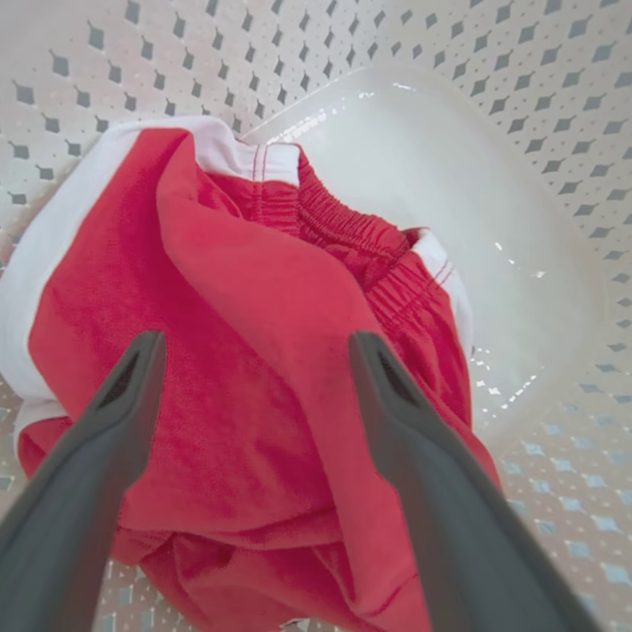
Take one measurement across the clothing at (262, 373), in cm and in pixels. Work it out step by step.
True size ≈ 16.5 cm
Edges: (140, 564), (364, 215)
Apparent size = sqrt((364 - 140)^2 + (564 - 215)^2) = 415 px
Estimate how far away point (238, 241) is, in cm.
14.1
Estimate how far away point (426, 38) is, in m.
0.204
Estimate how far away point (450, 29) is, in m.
0.195
